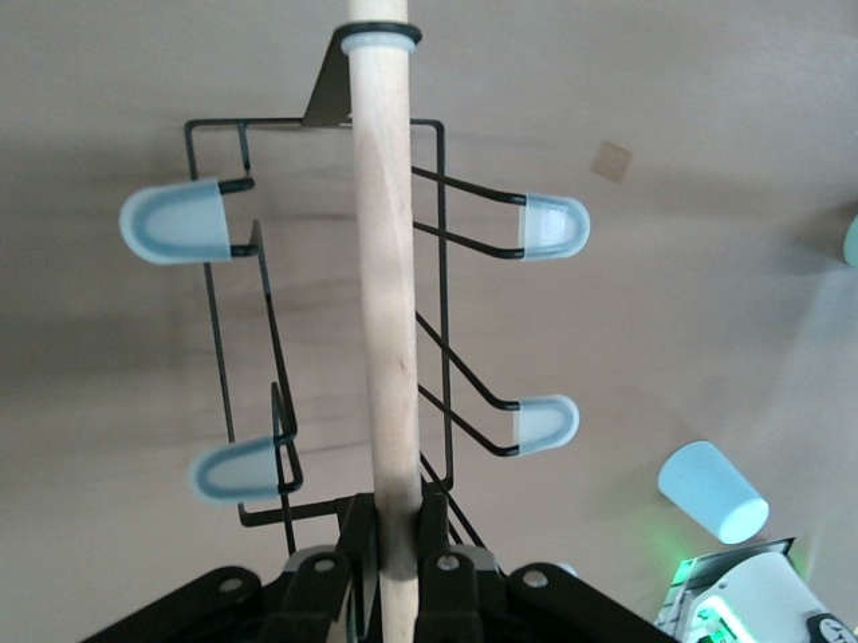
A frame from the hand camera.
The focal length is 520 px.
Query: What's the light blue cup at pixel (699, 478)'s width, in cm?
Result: 6.4
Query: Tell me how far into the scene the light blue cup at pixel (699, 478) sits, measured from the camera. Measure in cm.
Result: 52.0
